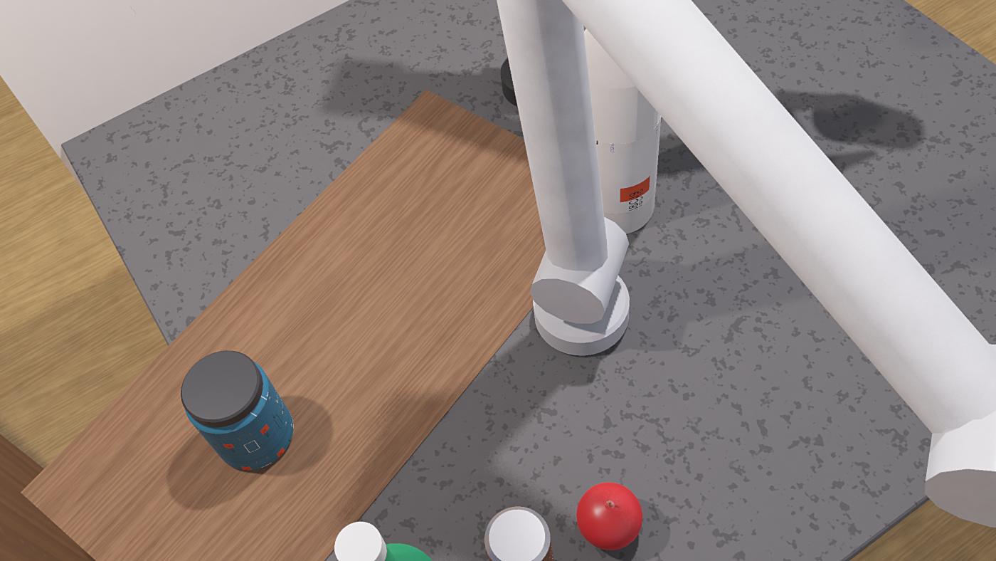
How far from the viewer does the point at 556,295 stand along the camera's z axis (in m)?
0.935

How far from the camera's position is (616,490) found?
875mm

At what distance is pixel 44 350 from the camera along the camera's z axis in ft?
6.966

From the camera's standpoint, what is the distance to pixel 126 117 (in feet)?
4.136

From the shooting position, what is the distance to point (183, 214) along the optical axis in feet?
3.815

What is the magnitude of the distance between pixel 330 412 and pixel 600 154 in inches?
15.03

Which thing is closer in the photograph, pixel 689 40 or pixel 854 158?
pixel 689 40

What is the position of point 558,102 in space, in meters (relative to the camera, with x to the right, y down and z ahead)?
(0.045, -0.134, 0.730)

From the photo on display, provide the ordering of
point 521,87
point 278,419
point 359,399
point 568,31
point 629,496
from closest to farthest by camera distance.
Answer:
point 568,31 < point 521,87 < point 629,496 < point 278,419 < point 359,399

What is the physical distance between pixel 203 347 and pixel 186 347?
19mm

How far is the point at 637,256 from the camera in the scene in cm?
107.2

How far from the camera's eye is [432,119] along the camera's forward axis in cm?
120.8

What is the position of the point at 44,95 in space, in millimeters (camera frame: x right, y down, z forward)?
(-553, -226, 1184)

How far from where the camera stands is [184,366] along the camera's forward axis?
3.429 ft

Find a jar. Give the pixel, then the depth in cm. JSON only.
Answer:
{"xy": [237, 409], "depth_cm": 88.2}

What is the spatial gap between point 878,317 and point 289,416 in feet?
2.008

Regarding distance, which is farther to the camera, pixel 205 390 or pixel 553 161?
pixel 205 390

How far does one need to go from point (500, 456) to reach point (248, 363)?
260mm
